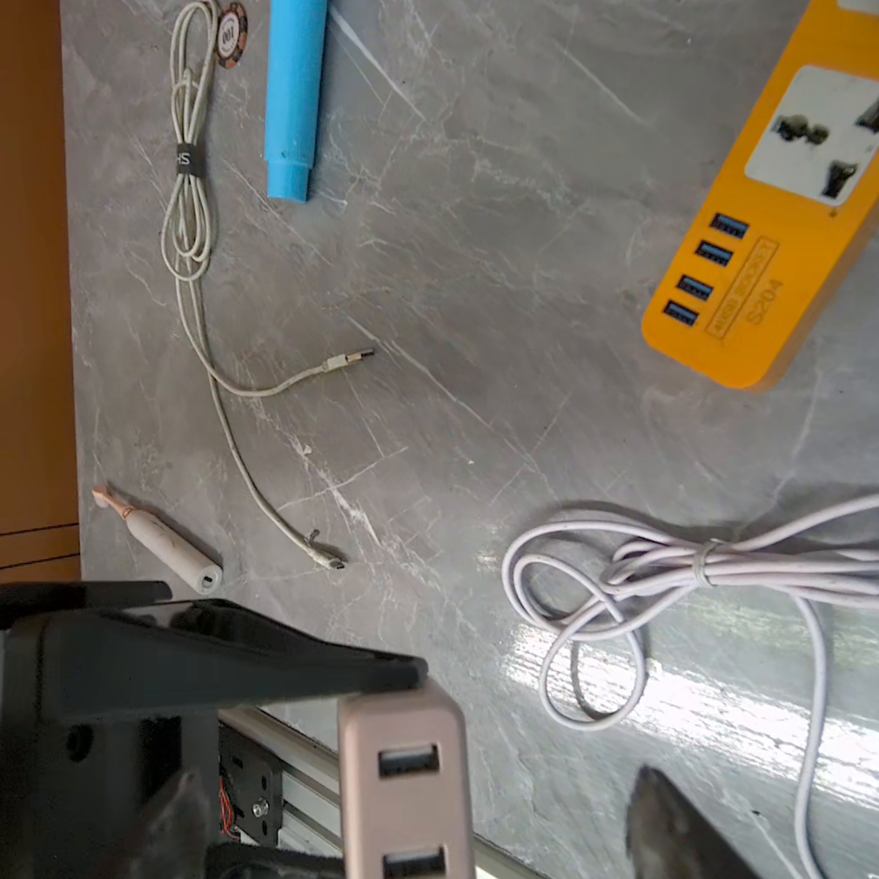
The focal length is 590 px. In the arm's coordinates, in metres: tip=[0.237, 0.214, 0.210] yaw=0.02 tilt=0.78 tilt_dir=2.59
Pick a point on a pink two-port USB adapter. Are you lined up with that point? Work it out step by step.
Pink two-port USB adapter: pixel (406, 808)
Going straight down, the gripper lands at: (710, 581)
Gap right in the picture ~ -0.017 m
Gap up in the picture ~ -0.016 m
Picture right, in the arm's axes = (cos(yaw), sin(yaw)) = (cos(0.02), sin(0.02)) = (1.000, 0.020)
Picture up, in the arm's axes = (-sin(yaw), cos(yaw)) = (-0.020, 1.000)
Move = gap right * picture right + gap up * picture up = -0.017 * (1.000, 0.020) + (-0.016) * (-0.020, 1.000) = (-0.017, -0.016) m
Target = tip + move = (0.237, 0.214) + (-0.017, -0.016) = (0.220, 0.198) m
Length of the move = sqrt((-0.017)**2 + (-0.016)**2) = 0.023 m
Lined up (within 0.02 m)? 0.023 >= 0.02, so no
